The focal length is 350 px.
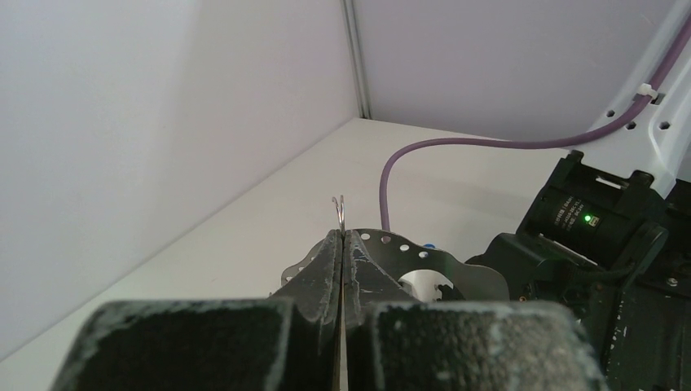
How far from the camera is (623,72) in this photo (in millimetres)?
683

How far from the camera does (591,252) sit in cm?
26.0

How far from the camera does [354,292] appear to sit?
83mm

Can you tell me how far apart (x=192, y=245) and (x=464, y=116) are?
74.2 centimetres

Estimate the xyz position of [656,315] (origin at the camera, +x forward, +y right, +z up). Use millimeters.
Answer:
(431, 383, -148)

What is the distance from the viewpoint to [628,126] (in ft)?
0.840

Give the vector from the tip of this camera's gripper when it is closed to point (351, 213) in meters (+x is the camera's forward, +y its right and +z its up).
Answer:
(0.565, 0.010, -0.015)

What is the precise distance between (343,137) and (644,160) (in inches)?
31.69

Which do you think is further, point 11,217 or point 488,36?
point 488,36

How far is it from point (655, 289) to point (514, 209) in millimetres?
230

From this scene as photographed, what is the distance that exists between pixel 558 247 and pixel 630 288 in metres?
0.296

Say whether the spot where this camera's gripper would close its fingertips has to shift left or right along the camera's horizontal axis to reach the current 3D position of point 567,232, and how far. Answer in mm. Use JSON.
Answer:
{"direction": "right", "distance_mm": 172}

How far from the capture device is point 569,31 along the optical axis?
2.296 feet

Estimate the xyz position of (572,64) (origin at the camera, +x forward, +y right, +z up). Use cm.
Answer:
(72.8, 47.2, 27.7)

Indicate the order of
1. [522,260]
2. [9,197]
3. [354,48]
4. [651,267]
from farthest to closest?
[354,48], [9,197], [651,267], [522,260]

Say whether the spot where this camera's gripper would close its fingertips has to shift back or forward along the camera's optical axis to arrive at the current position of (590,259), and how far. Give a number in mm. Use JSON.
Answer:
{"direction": "forward", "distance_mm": 114}

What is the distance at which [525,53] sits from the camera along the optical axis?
0.770 metres

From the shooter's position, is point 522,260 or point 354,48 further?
point 354,48

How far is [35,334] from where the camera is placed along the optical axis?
58.9 cm

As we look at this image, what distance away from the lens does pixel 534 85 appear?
2.602 ft

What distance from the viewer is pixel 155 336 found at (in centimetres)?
3.2

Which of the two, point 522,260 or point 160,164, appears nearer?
point 522,260

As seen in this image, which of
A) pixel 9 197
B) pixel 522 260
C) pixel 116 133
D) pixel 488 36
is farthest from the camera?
pixel 488 36

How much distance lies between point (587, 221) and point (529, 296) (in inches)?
3.33

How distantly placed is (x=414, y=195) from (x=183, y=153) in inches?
18.89

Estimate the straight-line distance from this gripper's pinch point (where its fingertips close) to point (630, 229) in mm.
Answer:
221

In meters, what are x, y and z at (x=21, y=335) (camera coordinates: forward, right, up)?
(0.575, -0.538, -0.229)
